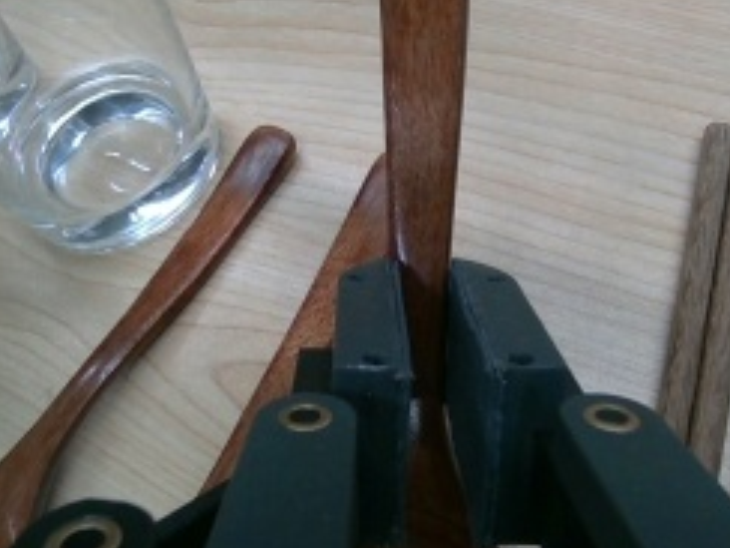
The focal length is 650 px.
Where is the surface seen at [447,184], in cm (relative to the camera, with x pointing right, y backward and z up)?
(1.1, -8.8, 1.2)

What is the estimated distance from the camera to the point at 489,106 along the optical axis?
0.626 ft

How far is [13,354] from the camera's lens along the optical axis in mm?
175

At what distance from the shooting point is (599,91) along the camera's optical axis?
0.19 metres

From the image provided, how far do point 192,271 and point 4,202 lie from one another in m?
0.05

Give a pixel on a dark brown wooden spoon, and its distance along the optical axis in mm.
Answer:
(423,94), 87 mm

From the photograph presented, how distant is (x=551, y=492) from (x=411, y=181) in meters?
0.04

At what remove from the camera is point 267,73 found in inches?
8.30

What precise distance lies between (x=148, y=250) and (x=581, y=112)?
0.425 ft

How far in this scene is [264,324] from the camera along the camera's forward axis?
6.62 inches

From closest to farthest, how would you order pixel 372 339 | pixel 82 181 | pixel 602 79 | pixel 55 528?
pixel 55 528 → pixel 372 339 → pixel 82 181 → pixel 602 79

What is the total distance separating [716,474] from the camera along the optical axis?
133mm

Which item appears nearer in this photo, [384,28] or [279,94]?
[384,28]

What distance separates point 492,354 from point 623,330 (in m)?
0.09

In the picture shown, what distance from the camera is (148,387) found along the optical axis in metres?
0.17

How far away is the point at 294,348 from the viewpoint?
6.14 inches

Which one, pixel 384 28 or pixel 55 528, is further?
pixel 384 28

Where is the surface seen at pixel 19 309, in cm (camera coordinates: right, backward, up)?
(-9.7, -18.2, -1.0)
